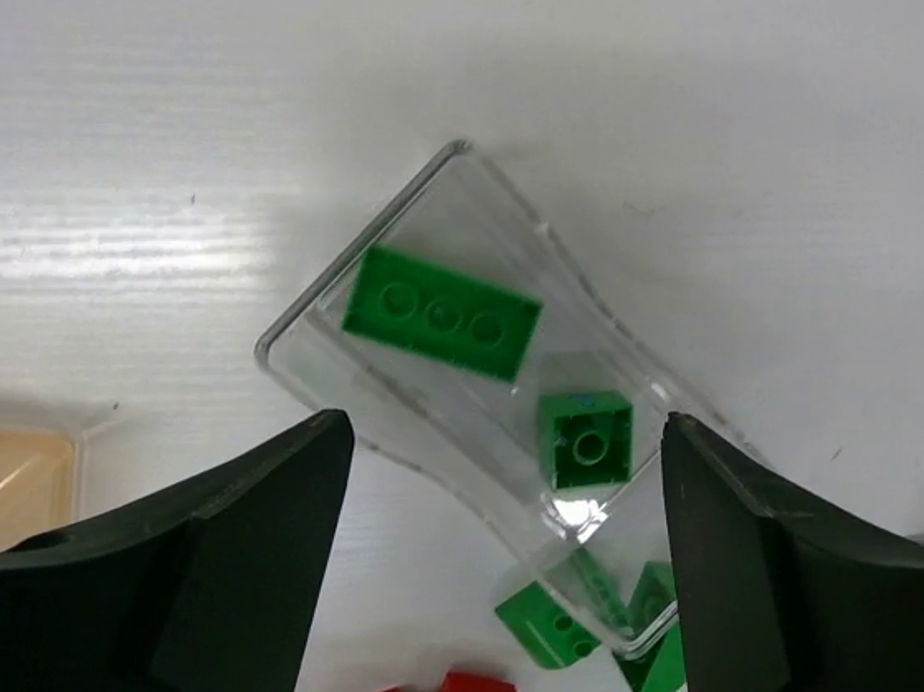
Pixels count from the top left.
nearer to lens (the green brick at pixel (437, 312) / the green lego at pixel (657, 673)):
The green brick
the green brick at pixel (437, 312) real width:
3.0 centimeters
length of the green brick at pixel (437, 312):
6.3 centimeters
